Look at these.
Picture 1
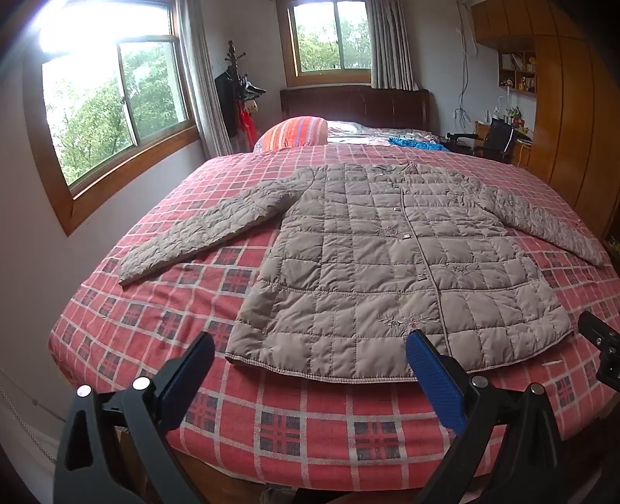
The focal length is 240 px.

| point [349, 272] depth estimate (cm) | 30.5 |
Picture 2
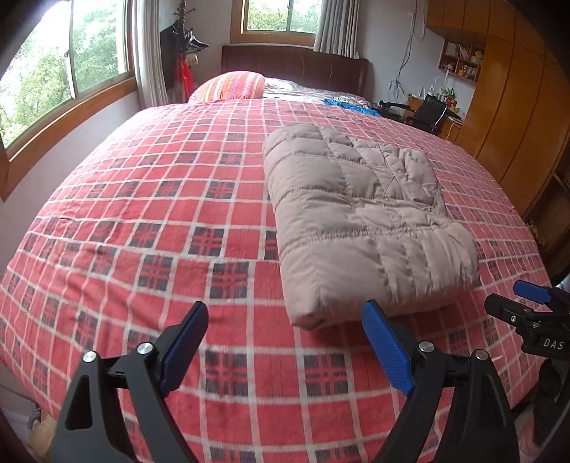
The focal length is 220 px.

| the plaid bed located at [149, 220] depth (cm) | 27.1 |
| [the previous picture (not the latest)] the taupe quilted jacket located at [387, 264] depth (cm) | 30.9 |
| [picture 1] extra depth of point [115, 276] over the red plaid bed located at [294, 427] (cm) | 19.0 |
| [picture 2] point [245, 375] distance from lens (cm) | 17.2 |
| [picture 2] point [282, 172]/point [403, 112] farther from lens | point [403, 112] |
